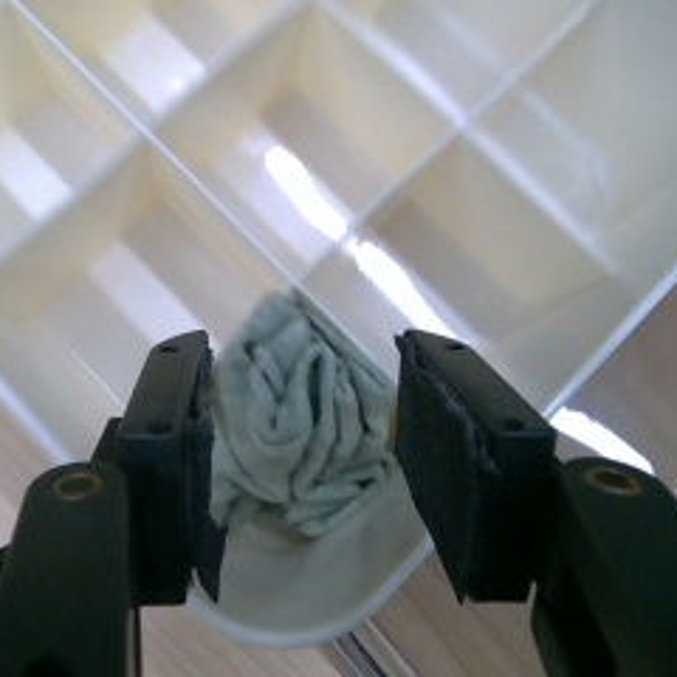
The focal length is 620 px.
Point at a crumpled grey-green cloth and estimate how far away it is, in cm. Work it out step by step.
Position in the image: (300, 416)
Edge pixels: (300, 534), (307, 297)
Span in the image = sqrt((307 - 300)**2 + (534 - 297)**2) = 237 px
Real span ~ 5.8 cm
Depth = focal length * real span / span in the image = 620 * 5.8 / 237 = 15.2 cm
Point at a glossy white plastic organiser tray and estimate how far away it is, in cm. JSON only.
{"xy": [559, 181], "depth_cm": 21.2}
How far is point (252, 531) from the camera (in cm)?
14.7
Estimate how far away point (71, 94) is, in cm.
19.7
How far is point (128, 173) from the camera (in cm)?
17.2
